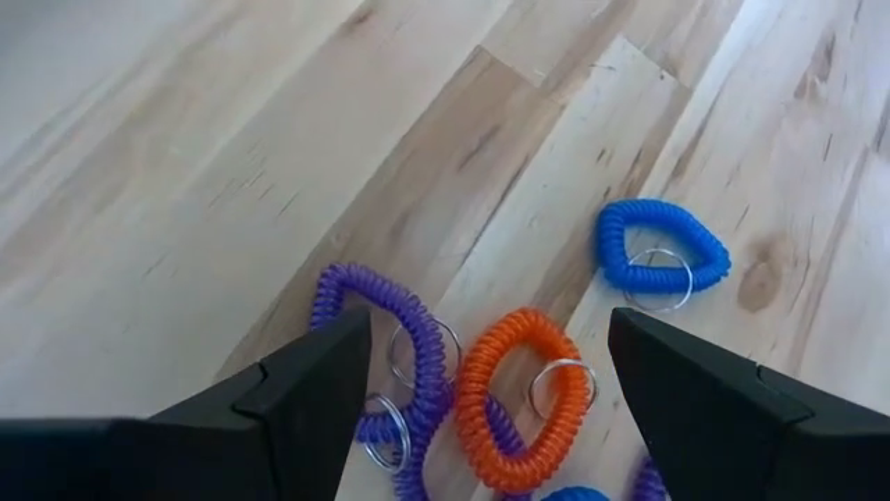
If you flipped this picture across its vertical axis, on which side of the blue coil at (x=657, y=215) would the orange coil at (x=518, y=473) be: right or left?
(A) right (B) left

A

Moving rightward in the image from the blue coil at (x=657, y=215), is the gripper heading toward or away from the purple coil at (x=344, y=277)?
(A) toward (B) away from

B

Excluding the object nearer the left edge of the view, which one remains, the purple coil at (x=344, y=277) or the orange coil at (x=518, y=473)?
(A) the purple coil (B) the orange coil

B

